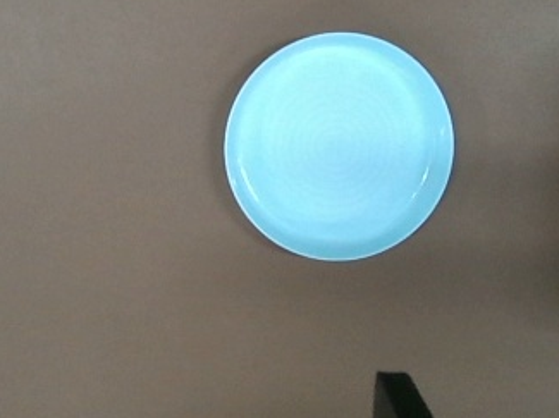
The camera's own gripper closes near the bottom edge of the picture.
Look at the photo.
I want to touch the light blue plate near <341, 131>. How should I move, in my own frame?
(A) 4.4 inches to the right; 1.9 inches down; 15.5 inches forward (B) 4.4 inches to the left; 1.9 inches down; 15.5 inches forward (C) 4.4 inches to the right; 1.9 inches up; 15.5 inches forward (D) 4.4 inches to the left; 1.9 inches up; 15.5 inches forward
(C)
